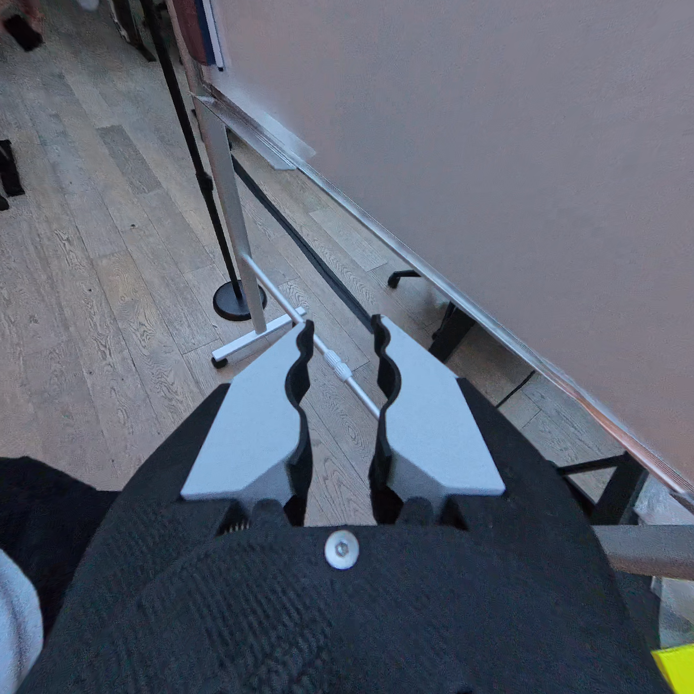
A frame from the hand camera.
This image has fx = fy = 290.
The distance between the camera and the spot at pixel x=504, y=463 comes out to 7 centimeters.
The distance between the lens and the spot at pixel x=508, y=73 is 19 centimeters.
When the spot at pixel x=351, y=89 and the spot at pixel x=187, y=50 are compared by distance to the camera, the closer is the spot at pixel x=351, y=89.
Measured from the camera, the spot at pixel x=97, y=198 sits behind the spot at pixel x=1, y=628 by 147 centimeters.
